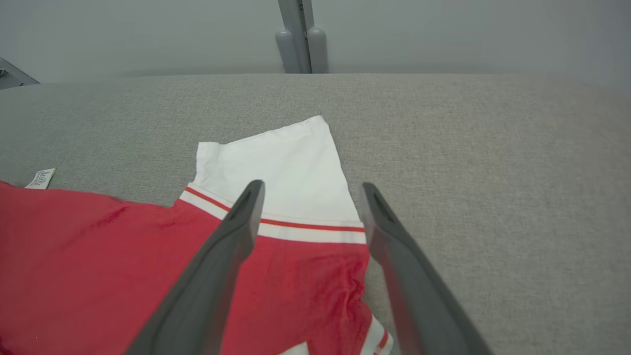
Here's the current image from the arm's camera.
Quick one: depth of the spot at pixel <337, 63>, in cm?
approximately 56.6 cm
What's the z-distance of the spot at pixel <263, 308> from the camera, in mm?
approximately 172 mm
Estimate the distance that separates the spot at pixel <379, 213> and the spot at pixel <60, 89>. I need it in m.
approximately 0.501 m
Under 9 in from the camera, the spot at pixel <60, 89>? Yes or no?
no
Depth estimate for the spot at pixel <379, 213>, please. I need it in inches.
approximately 3.4 in
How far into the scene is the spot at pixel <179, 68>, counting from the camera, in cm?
approximately 63.6 cm
